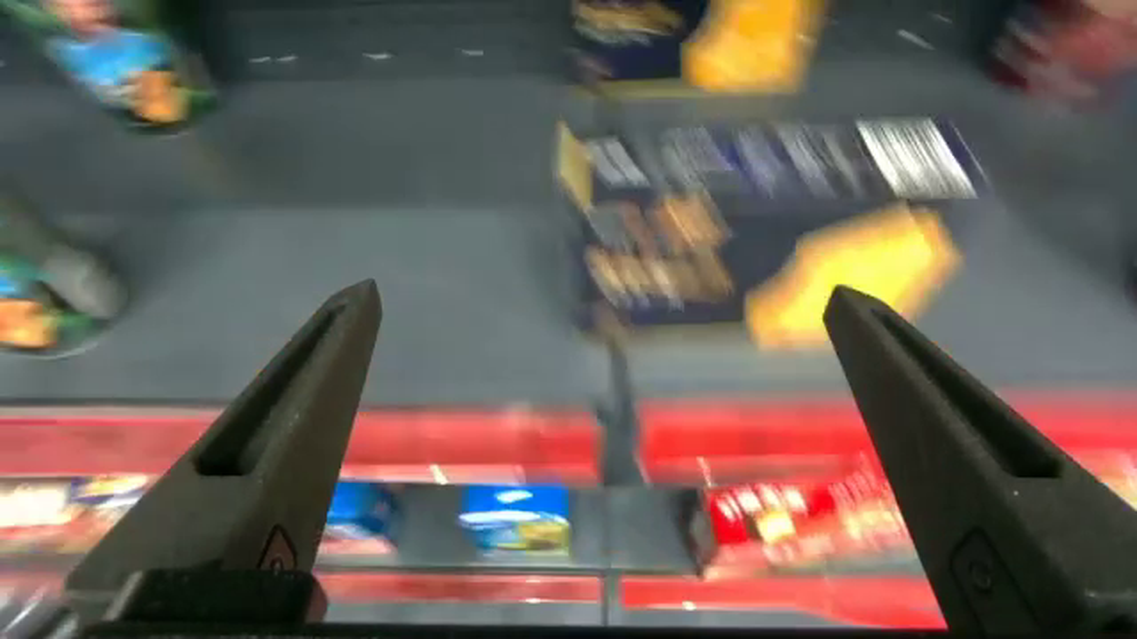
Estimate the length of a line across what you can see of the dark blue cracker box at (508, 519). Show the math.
Real span ~ 10.0 cm
Edges: (459, 519), (569, 519)
Span in the image = 569 - 459 = 110 px
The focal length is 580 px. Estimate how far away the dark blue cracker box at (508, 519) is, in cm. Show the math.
Distance = focal length * real span / span in the image = 580 * 10.0 / 110 = 52.7 cm
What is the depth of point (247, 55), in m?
0.448
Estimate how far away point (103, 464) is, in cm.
29.8
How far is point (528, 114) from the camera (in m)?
0.403
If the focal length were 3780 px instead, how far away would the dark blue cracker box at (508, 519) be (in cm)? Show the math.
Distance = focal length * real span / span in the image = 3780 * 10.0 / 110 = 343.6 cm
